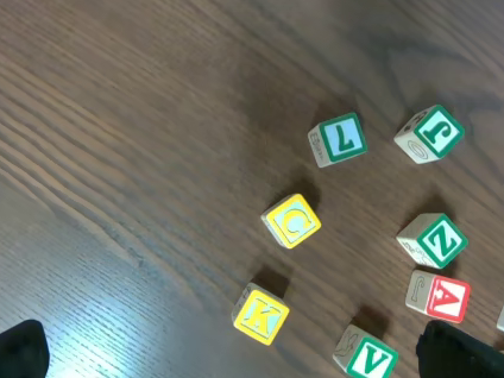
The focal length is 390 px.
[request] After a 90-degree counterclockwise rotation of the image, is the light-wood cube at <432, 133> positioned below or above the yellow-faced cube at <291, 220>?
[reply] Above.
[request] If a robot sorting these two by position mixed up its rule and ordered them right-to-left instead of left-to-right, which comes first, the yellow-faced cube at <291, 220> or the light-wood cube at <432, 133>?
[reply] The light-wood cube.
